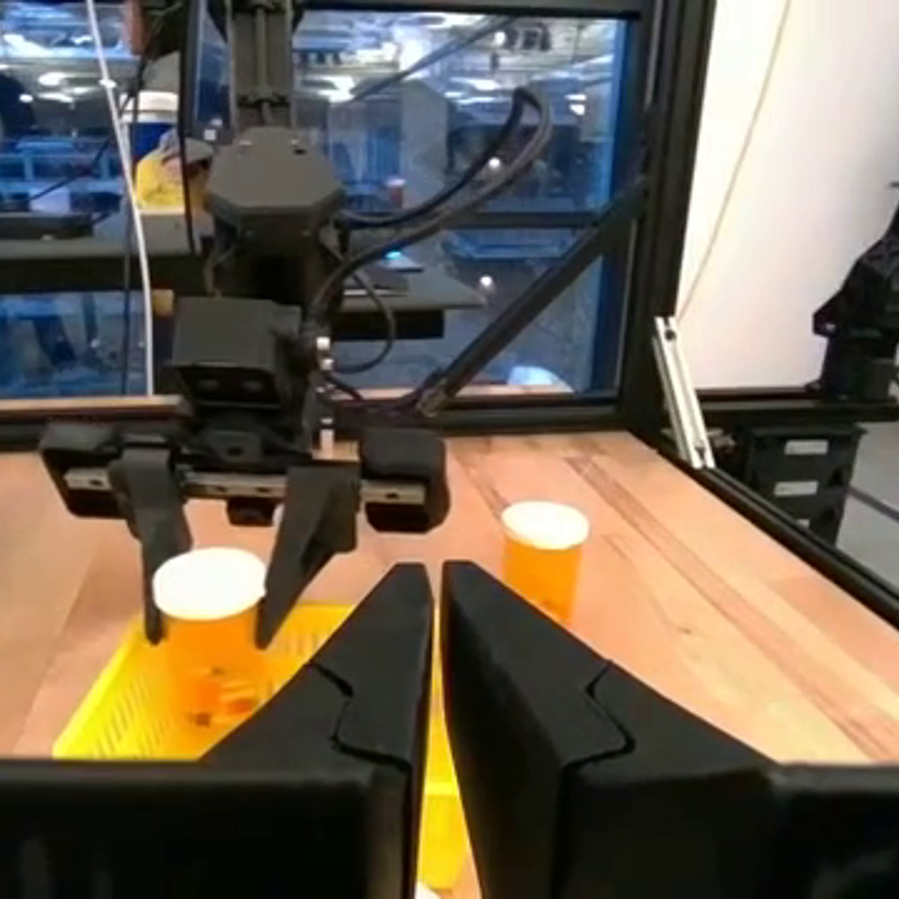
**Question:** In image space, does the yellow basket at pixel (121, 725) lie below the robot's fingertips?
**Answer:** yes

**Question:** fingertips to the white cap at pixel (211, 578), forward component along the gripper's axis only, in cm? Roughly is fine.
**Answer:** 20 centimeters

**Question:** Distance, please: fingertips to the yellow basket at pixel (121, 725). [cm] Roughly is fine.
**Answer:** 22 centimeters

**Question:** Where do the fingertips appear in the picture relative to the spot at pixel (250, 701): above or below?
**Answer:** above

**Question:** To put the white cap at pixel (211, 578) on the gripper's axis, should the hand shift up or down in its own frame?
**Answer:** down

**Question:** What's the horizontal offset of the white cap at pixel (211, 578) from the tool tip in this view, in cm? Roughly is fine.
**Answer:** 7 centimeters left

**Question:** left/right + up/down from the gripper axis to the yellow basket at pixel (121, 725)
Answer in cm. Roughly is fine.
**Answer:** 10 centimeters left / 14 centimeters down

